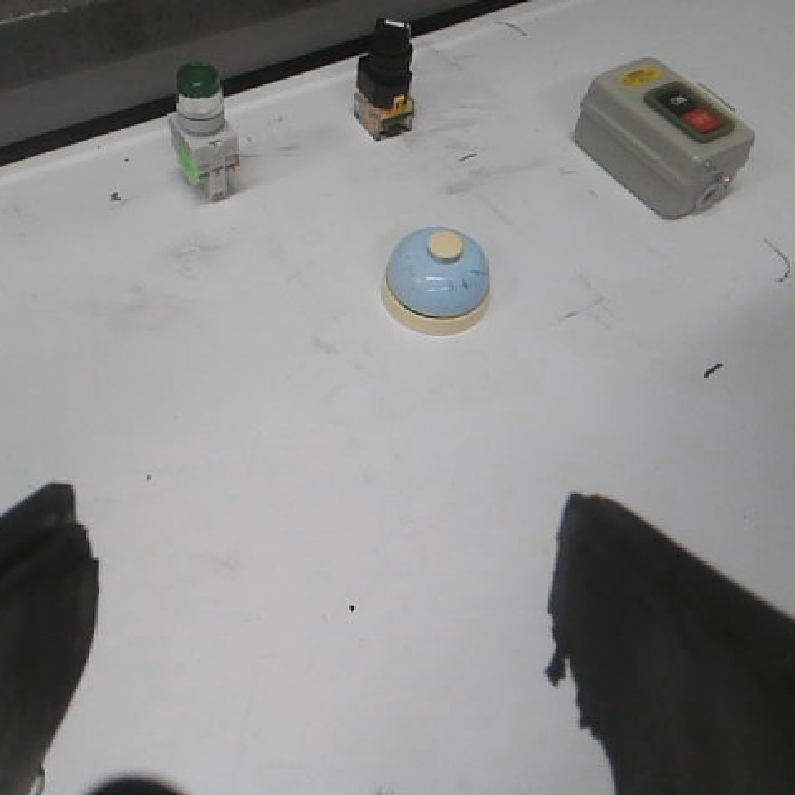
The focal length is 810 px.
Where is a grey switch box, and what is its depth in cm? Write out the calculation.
Pixel: (661, 133)
Edges: (595, 78), (728, 189)
Size in the image = √((728 - 595)² + (189 - 78)²) = 173 px
Real size ≈ 11.0 cm
Distance = focal length · real size / size in the image = 810 · 11.0 / 173 = 51.5 cm
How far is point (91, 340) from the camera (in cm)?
44.9
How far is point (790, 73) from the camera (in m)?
0.628
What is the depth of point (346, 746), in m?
0.334
